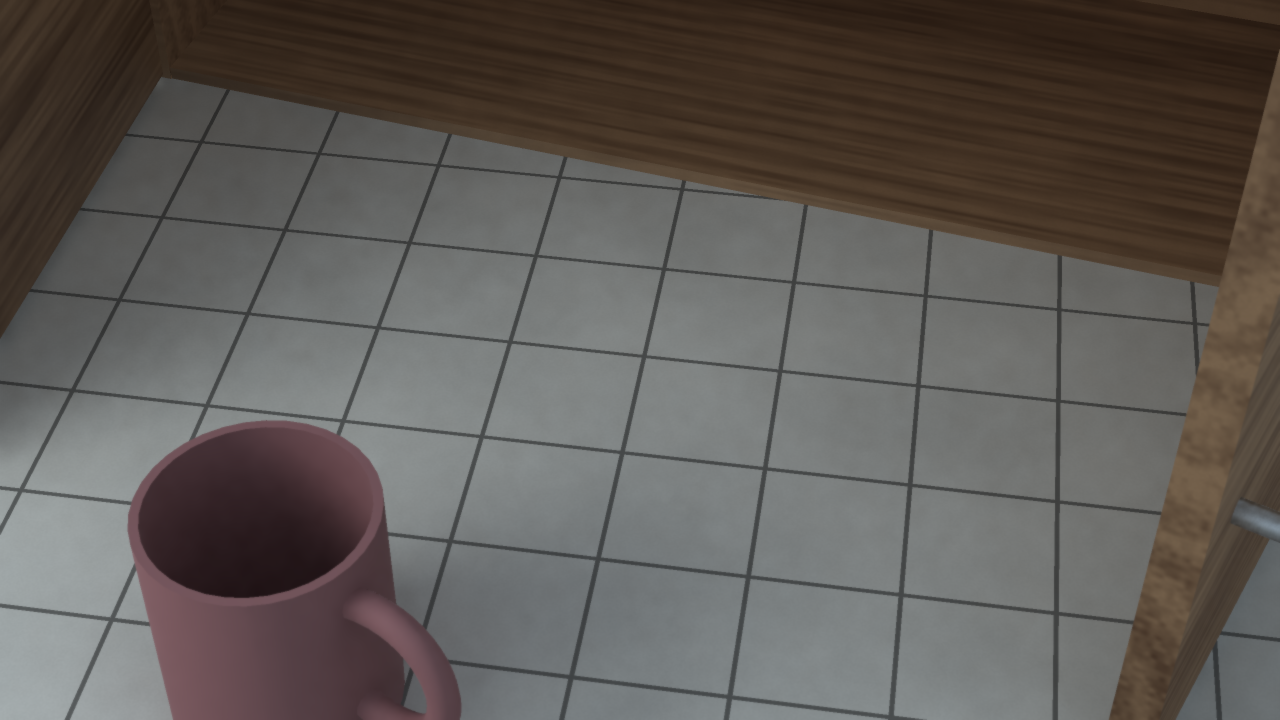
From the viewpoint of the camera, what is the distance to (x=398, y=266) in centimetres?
80.3

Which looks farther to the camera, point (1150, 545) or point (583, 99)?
point (583, 99)

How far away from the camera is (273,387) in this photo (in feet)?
2.468

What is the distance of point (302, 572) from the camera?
665mm

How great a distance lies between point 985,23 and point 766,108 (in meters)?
0.119

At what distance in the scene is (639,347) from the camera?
2.522 feet

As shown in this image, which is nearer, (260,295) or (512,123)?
(260,295)

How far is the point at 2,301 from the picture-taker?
0.765 meters

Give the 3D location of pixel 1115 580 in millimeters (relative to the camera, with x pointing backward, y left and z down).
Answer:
(-685, -158, 73)

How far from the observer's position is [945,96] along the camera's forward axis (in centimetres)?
87.7

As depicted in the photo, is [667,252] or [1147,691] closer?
[1147,691]

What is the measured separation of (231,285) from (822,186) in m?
0.237

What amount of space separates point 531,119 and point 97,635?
0.993 feet

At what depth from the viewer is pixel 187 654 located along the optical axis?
592 millimetres

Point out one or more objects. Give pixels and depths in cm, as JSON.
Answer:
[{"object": "mug", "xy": [267, 542], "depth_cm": 65.4}]

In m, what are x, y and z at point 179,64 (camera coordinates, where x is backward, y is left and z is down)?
(-0.892, 0.199, -0.128)

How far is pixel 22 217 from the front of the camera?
0.772 m

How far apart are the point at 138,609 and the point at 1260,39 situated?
21.39 inches
